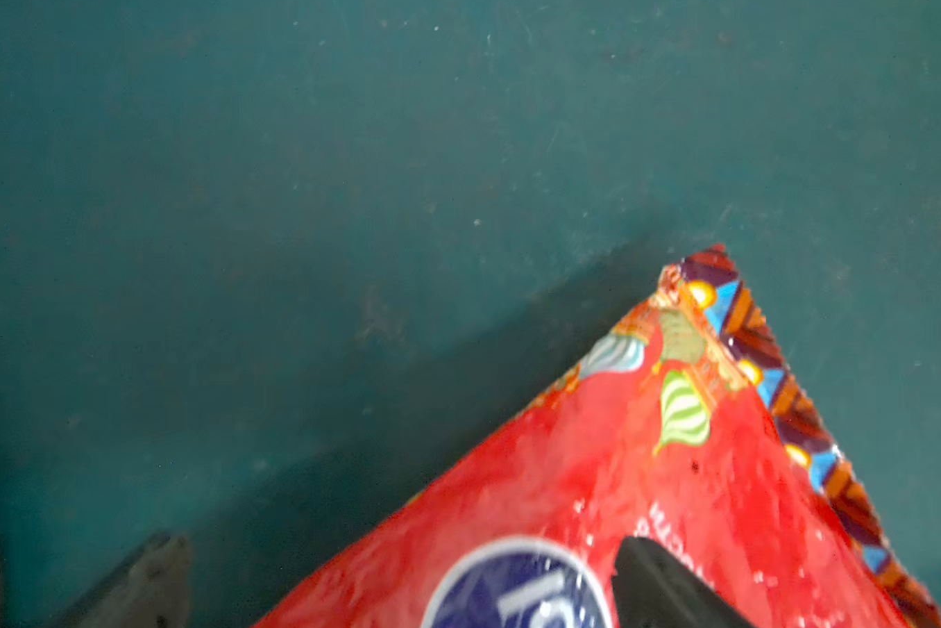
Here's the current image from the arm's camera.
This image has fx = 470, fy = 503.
1. Which way is the red candy bag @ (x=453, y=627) from the gripper, left or right?
It's right for the red candy bag.
2. In the wrist camera, up or down from the end effector centerline, how far is the red candy bag? I need it in millimetres.
Move 21mm down.
